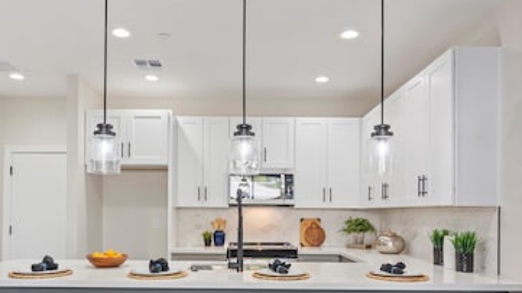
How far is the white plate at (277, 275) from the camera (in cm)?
278.7
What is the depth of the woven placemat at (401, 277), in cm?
268.4
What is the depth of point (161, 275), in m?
2.721
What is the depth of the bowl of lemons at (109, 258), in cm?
312.5
